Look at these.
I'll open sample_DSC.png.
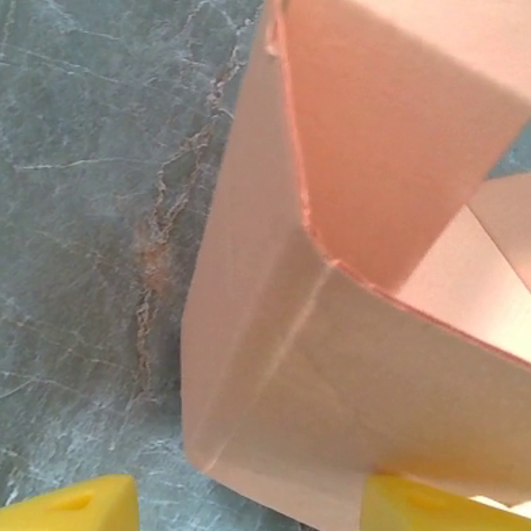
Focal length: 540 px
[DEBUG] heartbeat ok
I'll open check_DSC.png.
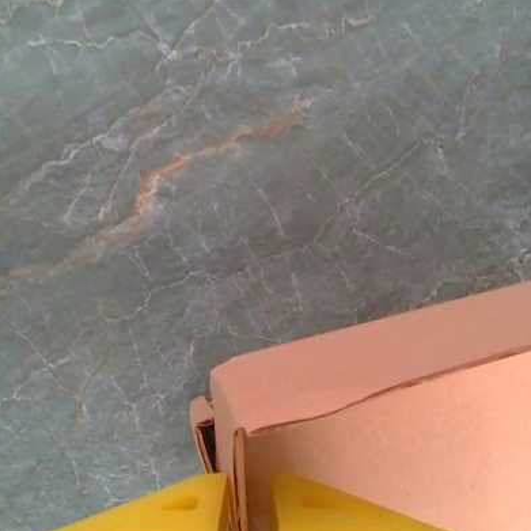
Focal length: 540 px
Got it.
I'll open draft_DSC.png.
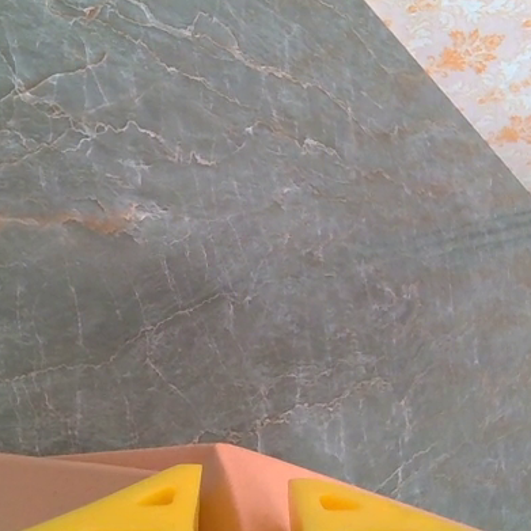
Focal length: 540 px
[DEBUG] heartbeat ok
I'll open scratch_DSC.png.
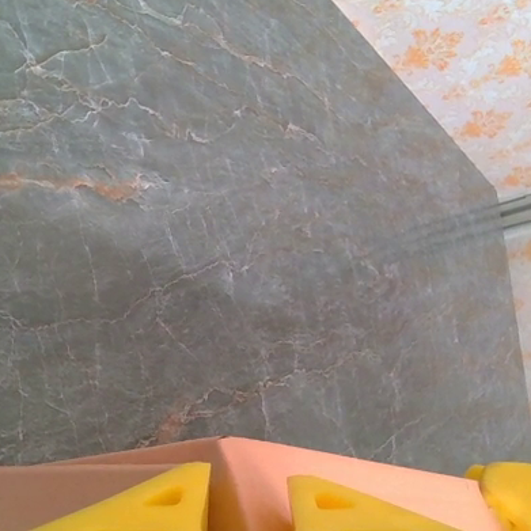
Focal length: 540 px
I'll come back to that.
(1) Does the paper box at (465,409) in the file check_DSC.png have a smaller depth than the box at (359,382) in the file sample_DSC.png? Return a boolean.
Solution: false
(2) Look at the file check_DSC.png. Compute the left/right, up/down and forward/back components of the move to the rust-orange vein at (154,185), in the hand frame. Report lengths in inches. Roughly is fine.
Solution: left by 2 / up by 1 / forward by 6
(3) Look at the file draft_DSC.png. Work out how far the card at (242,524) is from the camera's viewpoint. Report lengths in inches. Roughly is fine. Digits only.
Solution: 3
